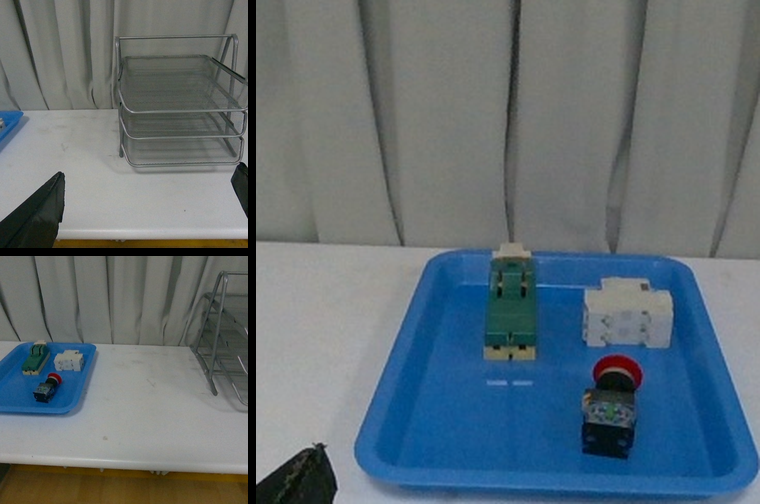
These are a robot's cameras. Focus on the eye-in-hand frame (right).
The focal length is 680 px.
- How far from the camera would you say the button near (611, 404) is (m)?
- From where the picture was taken, the button near (611, 404) is about 0.474 metres away.
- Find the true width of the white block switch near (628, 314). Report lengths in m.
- The white block switch near (628, 314) is roughly 0.075 metres across.
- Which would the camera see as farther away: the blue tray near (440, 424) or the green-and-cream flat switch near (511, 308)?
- Of the blue tray near (440, 424) and the green-and-cream flat switch near (511, 308), the one sitting further away is the green-and-cream flat switch.
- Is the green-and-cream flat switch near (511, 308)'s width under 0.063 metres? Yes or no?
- yes
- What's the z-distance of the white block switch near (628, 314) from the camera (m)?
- The white block switch near (628, 314) appears at a camera distance of 0.579 metres.
